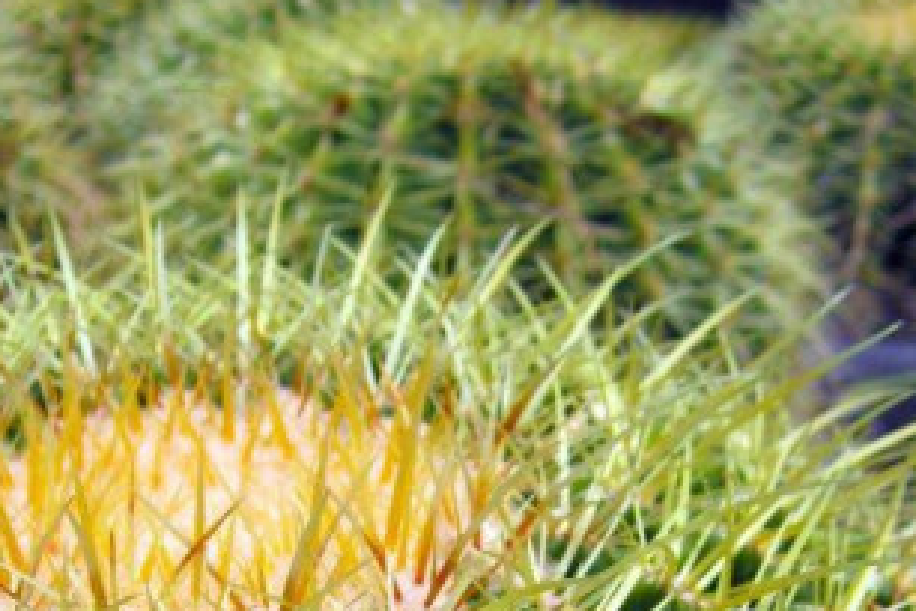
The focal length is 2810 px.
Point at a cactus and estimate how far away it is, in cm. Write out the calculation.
Position in the image: (496, 156)
Edge pixels: (174, 102), (801, 222)
Size in pixels = √((801 − 174)² + (222 − 102)²) = 638 px
Physical size ≈ 33.0 cm
Distance from the camera = focal length × physical size / size in pixels = 2810 × 33.0 / 638 = 145.3 cm
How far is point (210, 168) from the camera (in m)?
1.49
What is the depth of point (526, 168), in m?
1.44
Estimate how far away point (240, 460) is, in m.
0.91
